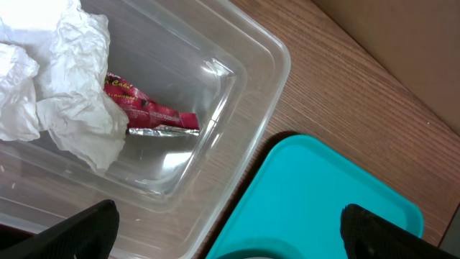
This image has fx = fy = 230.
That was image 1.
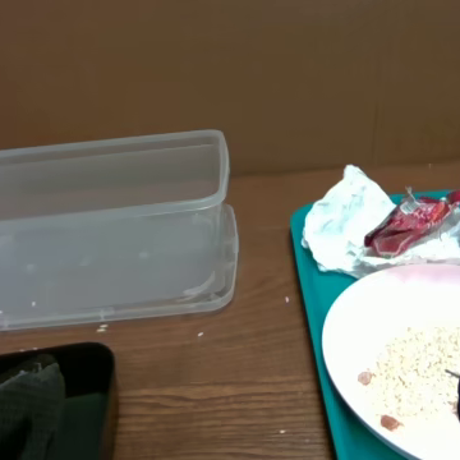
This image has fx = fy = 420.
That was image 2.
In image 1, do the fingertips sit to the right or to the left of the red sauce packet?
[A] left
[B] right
B
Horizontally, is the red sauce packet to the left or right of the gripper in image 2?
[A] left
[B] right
B
